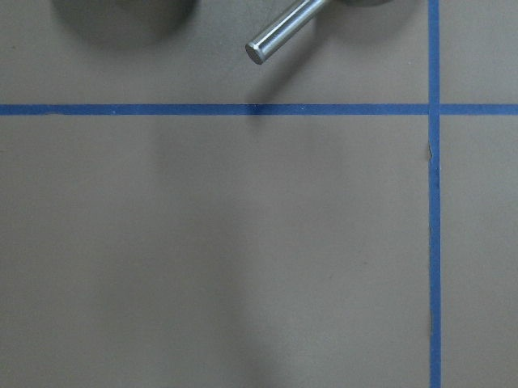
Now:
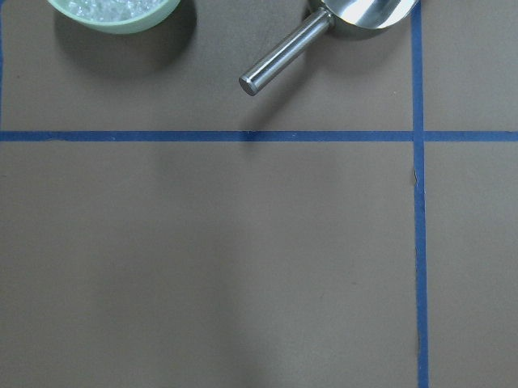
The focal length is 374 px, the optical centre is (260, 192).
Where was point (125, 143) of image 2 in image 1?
[126, 117]
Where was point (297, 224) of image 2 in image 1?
[306, 201]
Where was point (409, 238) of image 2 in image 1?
[423, 217]
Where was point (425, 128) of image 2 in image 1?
[441, 101]
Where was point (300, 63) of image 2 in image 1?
[309, 31]
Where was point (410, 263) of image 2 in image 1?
[423, 243]
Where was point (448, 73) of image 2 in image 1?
[467, 43]
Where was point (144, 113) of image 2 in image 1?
[145, 85]
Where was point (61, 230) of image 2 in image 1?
[61, 208]
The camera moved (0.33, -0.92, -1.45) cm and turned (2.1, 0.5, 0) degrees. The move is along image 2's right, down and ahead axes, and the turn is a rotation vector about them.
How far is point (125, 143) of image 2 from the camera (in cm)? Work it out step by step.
Match in image 1: (126, 117)
Lens distortion: small
With the camera's turn undone = (126, 117) rotated by (-2.1, -0.5, 0) degrees = (123, 131)
Shift in y = 131 − 143 = -12 px
Pixels from centre = 131 − 192 = -61 px
Depth = (focal length × move down − pixels from centre × move ahead) ÷ shift = (374 × (-0.92) − (-61) × (-1.45)) ÷ (-12) = (-344.08 − 88.45) ÷ (-12) = -432.53 ÷ (-12) = 36.0 cm
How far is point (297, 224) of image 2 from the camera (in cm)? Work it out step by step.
Match in image 1: (306, 201)
Lens distortion: small
With the camera's turn undone = (306, 201) rotated by (-2.1, -0.5, 0) degrees = (303, 215)
Shift in y = 215 − 224 = -9 px, too small to triangulate
Depth ≈ 35.0 cm
